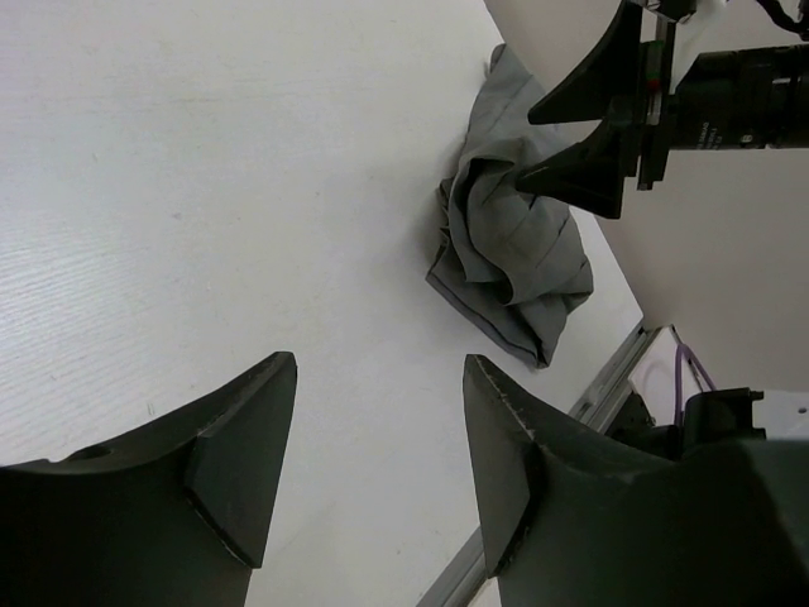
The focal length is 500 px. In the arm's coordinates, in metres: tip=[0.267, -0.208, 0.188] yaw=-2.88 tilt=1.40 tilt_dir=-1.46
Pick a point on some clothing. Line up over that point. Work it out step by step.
Clothing: pixel (512, 258)
Going straight down, the gripper lands at: (178, 446)
Error right in the picture ≈ 0.243 m
Error up in the picture ≈ 0.190 m
Picture right, in the arm's axes = (cos(yaw), sin(yaw)) = (cos(-2.88), sin(-2.88)) = (-0.966, -0.259)
Picture up, in the arm's axes = (-sin(yaw), cos(yaw)) = (0.259, -0.966)
Move = error right × picture right + error up × picture up = 0.243 × (-0.966, -0.259) + 0.190 × (0.259, -0.966) = (-0.186, -0.246) m
Target = tip + move = (0.267, -0.208) + (-0.186, -0.246) = (0.081, -0.454) m
Distance to move = √((-0.186)² + (-0.246)²) = 0.308 m
Lined up before the move (within 0.02 m)? 0.308 ≥ 0.02, so no
